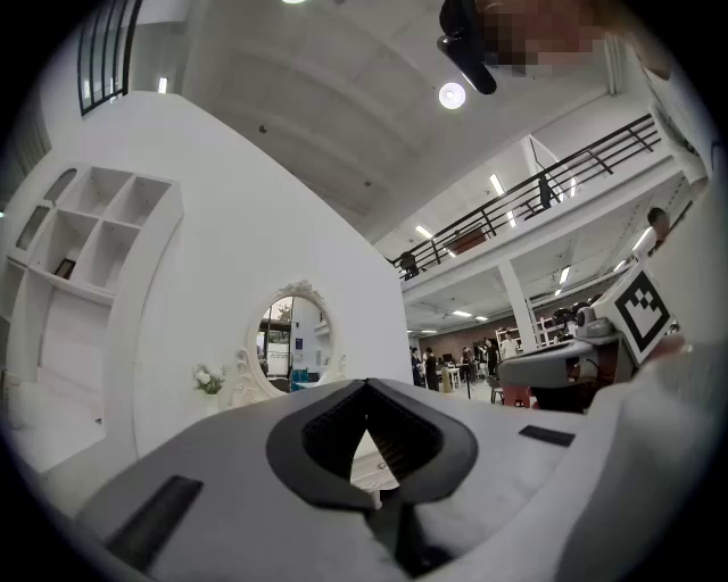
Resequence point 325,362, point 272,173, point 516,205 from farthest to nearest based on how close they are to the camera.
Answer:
point 516,205 → point 272,173 → point 325,362

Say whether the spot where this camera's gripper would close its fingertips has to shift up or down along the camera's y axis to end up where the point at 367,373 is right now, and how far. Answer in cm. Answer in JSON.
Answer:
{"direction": "down", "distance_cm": 53.9}

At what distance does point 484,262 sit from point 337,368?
10.331 ft

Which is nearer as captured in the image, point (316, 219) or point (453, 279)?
point (316, 219)

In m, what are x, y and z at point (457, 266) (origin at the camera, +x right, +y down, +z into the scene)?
(1.869, -0.502, 3.254)

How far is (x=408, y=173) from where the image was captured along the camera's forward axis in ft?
14.156

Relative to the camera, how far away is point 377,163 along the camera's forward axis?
4140mm

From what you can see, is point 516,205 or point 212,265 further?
point 516,205

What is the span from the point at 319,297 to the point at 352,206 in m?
5.125

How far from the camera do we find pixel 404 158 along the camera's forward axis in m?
3.989

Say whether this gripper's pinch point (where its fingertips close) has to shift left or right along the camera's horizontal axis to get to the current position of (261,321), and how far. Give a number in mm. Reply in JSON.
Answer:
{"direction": "left", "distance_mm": 580}

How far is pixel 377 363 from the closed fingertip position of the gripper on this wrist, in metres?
1.241

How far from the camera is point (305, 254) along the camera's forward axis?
1.176m

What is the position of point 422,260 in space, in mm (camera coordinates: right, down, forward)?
(1437, -777, 4250)

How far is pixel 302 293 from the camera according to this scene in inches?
40.62

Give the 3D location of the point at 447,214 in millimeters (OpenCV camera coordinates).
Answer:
(2785, -2653, 5292)

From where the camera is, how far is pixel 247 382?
67.6cm

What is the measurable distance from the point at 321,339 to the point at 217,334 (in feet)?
2.018

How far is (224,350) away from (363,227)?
19.346 feet

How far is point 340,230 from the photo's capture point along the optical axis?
153.4 centimetres

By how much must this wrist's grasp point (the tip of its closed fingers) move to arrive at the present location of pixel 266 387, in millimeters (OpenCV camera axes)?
(-511, 432, 612)

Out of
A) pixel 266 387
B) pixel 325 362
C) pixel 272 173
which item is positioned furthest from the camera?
pixel 272 173

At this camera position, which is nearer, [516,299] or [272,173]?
[272,173]

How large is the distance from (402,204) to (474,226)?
2.712 m

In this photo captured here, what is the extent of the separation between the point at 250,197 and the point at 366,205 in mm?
4870

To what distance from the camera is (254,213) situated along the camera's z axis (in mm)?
1002

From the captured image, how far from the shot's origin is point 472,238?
10.452 ft
